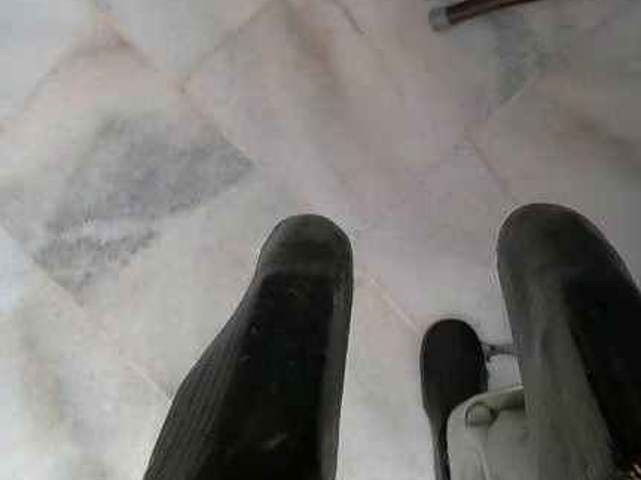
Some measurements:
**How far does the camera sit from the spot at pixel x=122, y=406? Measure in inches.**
Its depth is about 26.9 inches.

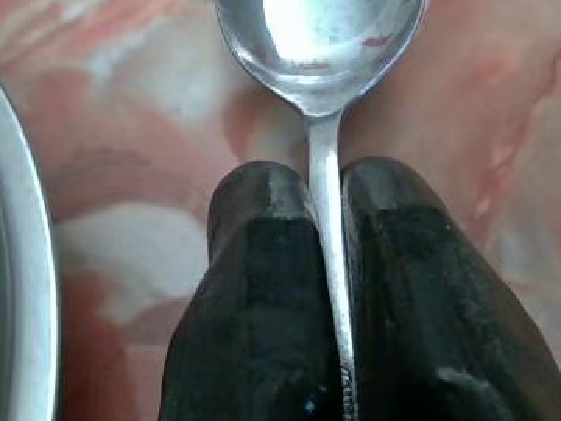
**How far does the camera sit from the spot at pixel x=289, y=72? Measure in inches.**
Its depth is about 4.3 inches.

